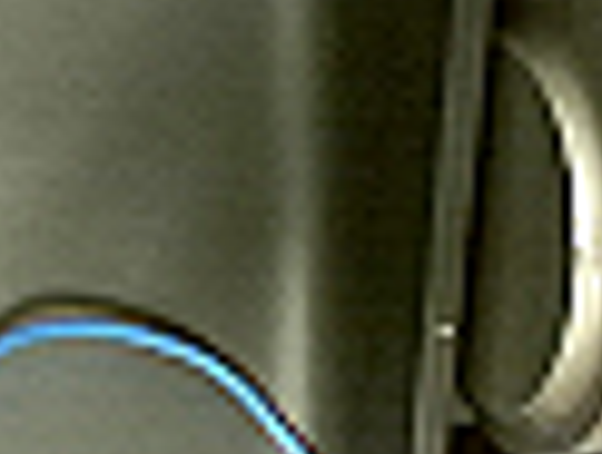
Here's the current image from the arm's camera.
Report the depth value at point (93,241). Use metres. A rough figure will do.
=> 0.24
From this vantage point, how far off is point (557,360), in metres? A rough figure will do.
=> 0.20
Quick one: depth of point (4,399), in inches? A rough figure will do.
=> 10
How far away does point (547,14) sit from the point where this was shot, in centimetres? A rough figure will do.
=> 21
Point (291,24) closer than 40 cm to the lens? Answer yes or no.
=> Yes.
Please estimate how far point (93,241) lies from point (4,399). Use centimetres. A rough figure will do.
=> 4
